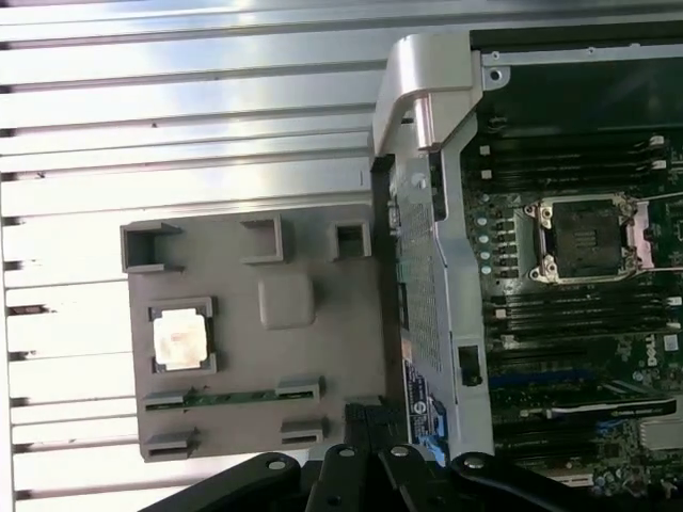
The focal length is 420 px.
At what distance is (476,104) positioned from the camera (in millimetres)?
214

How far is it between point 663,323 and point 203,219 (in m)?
0.404

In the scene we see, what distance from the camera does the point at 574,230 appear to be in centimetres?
36.0

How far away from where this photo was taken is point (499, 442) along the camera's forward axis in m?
0.354

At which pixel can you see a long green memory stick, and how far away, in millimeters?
[231, 397], 354 millimeters

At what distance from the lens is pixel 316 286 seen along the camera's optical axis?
0.366 meters

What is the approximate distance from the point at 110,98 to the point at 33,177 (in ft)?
0.324

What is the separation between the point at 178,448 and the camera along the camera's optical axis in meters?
0.338

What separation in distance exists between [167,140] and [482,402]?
0.333 metres

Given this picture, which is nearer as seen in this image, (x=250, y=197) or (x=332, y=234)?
(x=332, y=234)

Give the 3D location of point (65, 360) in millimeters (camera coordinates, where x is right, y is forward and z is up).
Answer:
(-239, 365, -85)

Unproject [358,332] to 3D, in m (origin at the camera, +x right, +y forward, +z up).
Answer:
(0.016, 0.365, -0.060)

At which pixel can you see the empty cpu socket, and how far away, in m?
[588,240], 0.360 m

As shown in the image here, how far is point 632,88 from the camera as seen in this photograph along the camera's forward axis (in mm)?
268

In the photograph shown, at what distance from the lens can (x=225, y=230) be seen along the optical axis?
366mm

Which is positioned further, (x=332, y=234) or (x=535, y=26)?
(x=535, y=26)

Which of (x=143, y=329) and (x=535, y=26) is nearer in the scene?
(x=143, y=329)

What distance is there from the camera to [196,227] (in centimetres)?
36.6

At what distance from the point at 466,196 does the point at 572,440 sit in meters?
0.224
